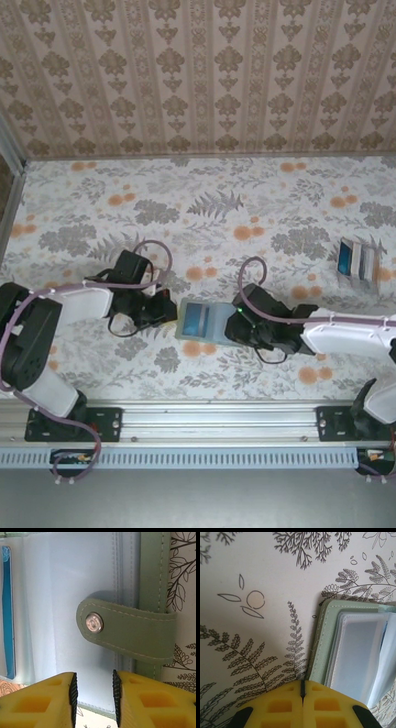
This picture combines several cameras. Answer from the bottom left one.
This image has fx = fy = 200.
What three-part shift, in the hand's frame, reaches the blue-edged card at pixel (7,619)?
Left by 55 mm, then up by 8 mm, then forward by 42 mm.
